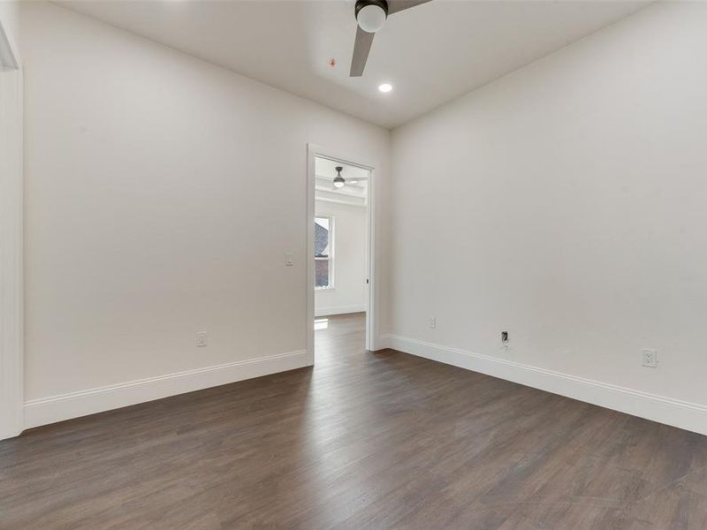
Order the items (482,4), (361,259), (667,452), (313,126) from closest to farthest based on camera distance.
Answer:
(667,452)
(482,4)
(313,126)
(361,259)

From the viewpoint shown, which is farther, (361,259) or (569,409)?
(361,259)

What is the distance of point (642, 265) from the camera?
8.03ft

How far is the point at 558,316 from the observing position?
9.52ft

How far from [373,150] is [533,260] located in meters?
2.31

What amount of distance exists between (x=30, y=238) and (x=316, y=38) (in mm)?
2487

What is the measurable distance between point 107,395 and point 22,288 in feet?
3.03

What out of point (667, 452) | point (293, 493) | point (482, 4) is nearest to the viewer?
point (293, 493)

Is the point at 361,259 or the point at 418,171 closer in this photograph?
the point at 418,171

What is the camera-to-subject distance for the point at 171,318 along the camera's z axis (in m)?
2.86

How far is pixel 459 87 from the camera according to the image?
11.4 ft

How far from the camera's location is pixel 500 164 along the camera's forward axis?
3.32 m

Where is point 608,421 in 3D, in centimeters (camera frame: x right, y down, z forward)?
(176, 108, 237)

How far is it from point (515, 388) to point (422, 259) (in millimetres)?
1682

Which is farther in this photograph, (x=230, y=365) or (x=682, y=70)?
(x=230, y=365)

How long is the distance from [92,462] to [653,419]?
3545 mm

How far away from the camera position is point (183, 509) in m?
1.53

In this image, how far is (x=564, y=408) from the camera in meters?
2.60

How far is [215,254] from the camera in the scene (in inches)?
122

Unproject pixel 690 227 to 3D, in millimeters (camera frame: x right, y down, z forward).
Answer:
(2218, -247, 2248)

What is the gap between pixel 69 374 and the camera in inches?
95.5

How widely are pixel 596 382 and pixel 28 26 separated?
15.6 ft

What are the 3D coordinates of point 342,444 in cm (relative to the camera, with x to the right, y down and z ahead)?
(-7, 109, 209)
